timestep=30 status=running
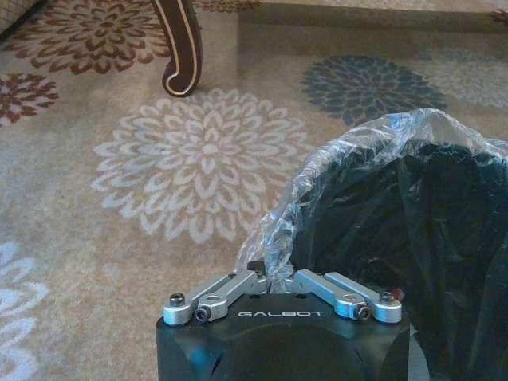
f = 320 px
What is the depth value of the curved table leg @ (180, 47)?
~27.1 in

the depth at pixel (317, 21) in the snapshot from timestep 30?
~44.0 in

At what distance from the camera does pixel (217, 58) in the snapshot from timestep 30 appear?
~35.8 in

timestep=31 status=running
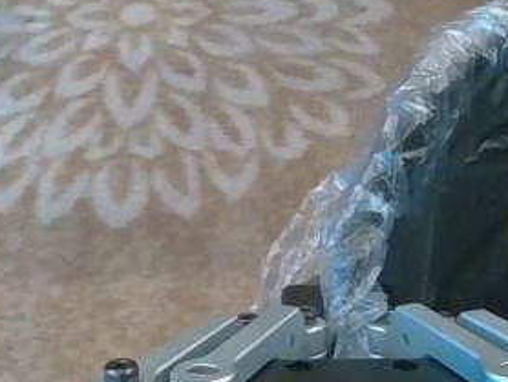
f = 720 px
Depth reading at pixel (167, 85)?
~23.7 in

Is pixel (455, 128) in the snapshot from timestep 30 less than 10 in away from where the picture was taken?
yep

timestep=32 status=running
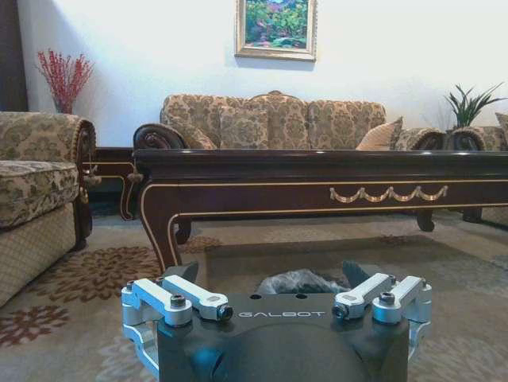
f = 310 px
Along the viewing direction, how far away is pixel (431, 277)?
~50.7 in

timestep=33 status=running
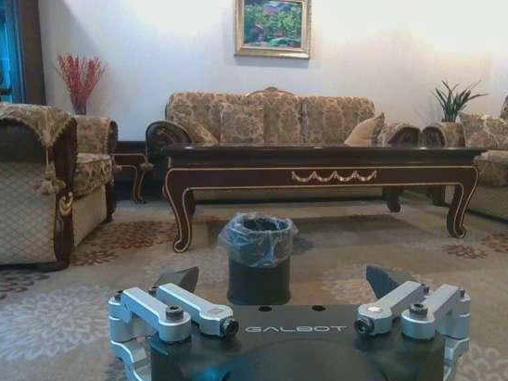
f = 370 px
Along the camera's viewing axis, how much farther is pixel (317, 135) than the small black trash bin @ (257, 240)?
~94.3 in

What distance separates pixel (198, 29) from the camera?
~143.7 in

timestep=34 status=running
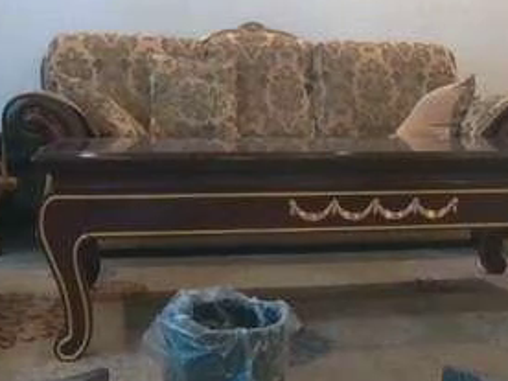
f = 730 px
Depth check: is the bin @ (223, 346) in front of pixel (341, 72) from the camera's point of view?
yep

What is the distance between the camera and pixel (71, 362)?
~69.7 in

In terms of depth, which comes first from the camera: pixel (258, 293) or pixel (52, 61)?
pixel (258, 293)

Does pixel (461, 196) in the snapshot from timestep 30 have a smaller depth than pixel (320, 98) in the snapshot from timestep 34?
yep

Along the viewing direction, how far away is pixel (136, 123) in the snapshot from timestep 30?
~27.6 in

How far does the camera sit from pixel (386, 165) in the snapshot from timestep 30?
~8.3 in

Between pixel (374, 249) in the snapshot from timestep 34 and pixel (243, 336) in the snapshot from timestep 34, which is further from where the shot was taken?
pixel (374, 249) in the snapshot from timestep 34

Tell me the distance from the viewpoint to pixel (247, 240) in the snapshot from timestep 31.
~20.3 in

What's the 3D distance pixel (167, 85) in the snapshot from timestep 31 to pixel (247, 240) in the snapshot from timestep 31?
~6.5 in

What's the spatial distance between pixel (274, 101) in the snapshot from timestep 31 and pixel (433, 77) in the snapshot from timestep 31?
~16.0 in

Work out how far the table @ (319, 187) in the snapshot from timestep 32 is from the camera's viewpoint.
~41.5 in

